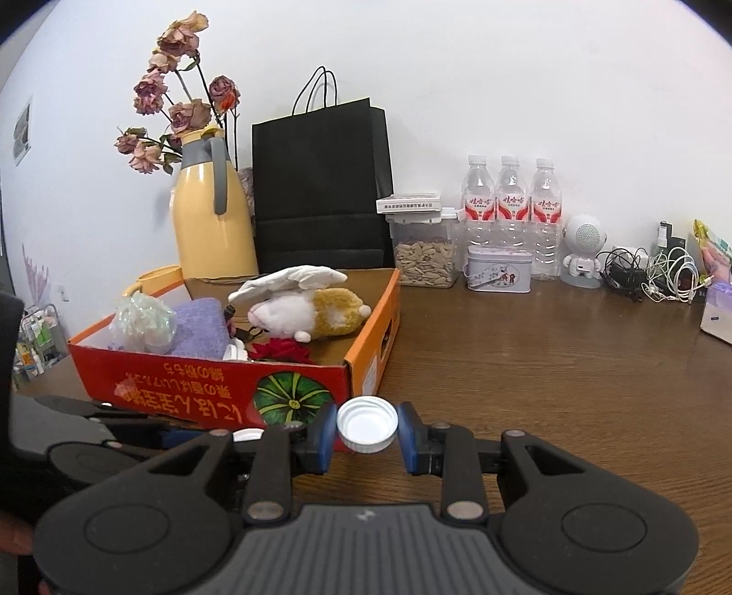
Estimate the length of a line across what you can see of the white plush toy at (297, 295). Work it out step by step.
True span ≈ 6.7 cm
Opposite edges: (292, 267), (307, 341)
Apparent span = √((307 - 292)² + (341 - 267)²) = 76 px
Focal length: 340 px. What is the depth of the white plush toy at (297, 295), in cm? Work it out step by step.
Depth = focal length × true span / apparent span = 340 × 6.7 / 76 = 30.0 cm
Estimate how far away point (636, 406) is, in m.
0.221
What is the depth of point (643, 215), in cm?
48.4
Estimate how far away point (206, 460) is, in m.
0.071
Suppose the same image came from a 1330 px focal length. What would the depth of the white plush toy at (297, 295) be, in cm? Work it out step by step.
Depth = focal length × true span / apparent span = 1330 × 6.7 / 76 = 117.2 cm
